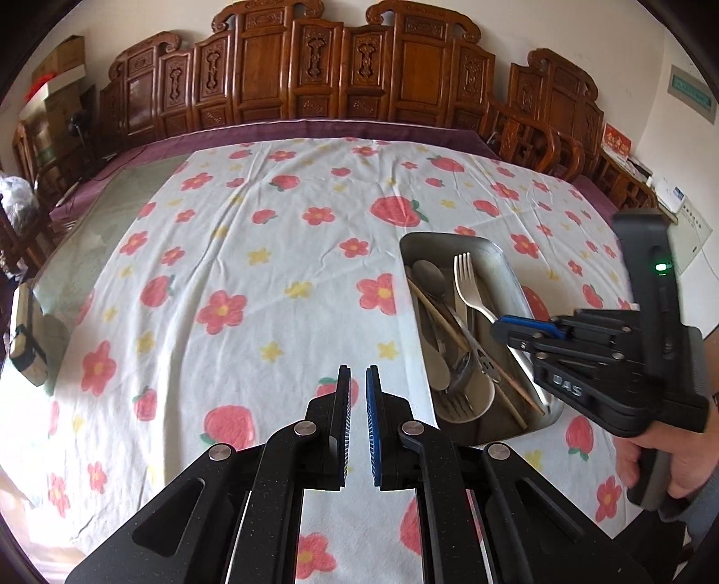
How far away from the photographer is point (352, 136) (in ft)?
2.77

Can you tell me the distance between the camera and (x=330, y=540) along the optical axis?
5.93 inches

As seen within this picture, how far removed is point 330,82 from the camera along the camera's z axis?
2.944ft

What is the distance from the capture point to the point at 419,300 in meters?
0.28

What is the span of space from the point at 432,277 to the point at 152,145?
4.785 feet

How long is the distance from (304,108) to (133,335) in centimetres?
116.8

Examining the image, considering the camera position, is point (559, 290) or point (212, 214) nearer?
point (559, 290)

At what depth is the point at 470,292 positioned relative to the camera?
260mm

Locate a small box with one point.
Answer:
[27, 355]

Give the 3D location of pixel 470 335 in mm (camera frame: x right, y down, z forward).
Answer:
(99, 27, 231)

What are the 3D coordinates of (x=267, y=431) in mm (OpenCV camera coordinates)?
(-74, 102, 199)

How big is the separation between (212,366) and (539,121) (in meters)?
1.07

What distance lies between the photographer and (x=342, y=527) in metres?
0.16

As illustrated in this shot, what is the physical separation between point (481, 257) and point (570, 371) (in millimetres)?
200

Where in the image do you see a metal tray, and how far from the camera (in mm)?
(510,274), 256 mm

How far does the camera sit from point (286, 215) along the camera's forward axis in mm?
363

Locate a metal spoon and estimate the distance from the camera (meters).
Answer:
(429, 274), 0.293 meters

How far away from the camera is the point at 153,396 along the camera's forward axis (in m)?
0.20

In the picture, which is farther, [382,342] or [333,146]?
[333,146]

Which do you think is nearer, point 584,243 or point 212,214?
point 212,214
